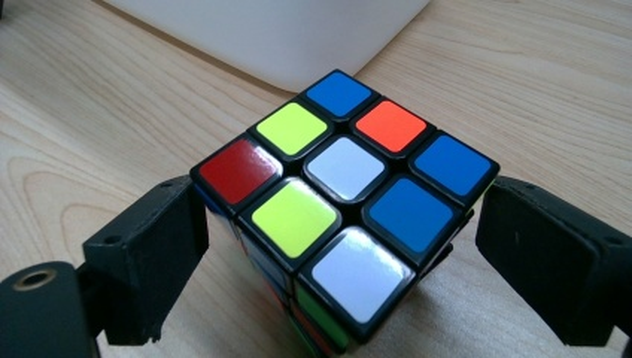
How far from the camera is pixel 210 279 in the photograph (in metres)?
0.122

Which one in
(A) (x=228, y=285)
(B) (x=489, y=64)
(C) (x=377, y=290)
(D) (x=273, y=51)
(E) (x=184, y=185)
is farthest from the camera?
(B) (x=489, y=64)

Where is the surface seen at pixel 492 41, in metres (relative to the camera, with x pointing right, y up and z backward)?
(0.115, 0.089, -0.208)

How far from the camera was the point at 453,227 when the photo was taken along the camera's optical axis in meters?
0.067

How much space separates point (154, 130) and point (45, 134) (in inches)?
2.12

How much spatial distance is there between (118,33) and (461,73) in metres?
0.218

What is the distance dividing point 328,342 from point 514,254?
4.9cm

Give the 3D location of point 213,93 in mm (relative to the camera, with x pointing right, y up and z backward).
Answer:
(-56, 47, -179)

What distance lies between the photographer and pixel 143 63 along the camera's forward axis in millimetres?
193

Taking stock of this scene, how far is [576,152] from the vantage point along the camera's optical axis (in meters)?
0.156

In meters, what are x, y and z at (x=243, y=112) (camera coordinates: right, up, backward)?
(-0.038, 0.035, -0.171)

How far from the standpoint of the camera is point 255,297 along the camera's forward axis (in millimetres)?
118

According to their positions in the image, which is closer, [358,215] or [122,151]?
[358,215]

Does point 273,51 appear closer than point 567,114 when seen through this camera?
Yes

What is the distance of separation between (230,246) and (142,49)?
14.9cm

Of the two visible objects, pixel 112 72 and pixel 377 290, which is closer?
pixel 377 290

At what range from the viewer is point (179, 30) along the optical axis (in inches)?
6.71

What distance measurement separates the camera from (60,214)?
0.448 feet

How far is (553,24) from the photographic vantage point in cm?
21.9

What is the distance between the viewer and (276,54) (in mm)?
141

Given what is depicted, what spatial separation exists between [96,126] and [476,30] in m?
0.236

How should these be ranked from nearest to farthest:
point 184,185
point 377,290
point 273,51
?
point 377,290 < point 184,185 < point 273,51
